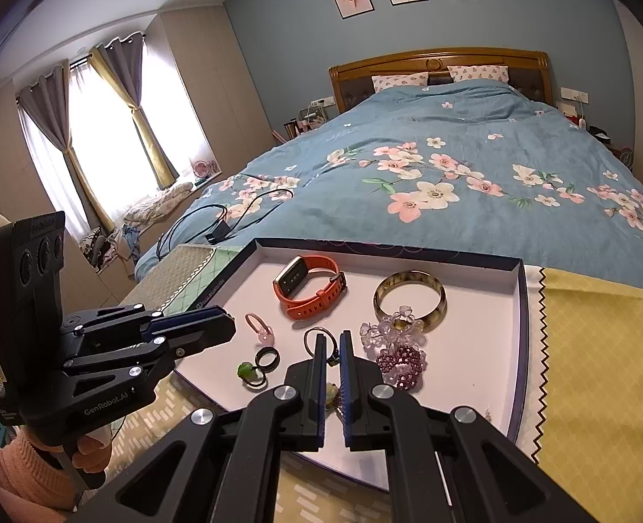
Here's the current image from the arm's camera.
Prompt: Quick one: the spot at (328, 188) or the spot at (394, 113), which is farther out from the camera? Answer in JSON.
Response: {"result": "spot at (394, 113)"}

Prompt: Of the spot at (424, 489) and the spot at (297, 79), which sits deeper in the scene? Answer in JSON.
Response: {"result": "spot at (297, 79)"}

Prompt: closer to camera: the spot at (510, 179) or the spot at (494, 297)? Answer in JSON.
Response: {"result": "spot at (494, 297)"}

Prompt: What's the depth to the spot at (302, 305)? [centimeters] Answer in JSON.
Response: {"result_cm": 23.2}

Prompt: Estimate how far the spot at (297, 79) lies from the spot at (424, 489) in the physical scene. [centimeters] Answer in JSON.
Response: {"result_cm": 285.4}

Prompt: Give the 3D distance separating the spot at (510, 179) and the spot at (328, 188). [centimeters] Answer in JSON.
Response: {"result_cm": 45.3}

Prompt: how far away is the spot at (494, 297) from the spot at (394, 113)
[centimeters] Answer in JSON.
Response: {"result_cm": 135.8}

